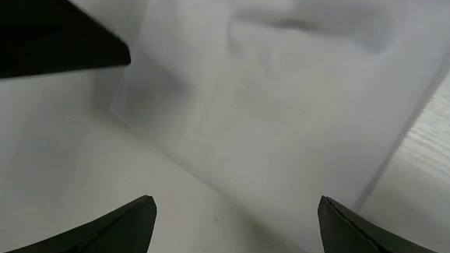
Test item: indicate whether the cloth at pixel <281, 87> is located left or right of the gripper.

Right

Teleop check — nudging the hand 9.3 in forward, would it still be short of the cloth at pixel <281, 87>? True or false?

False

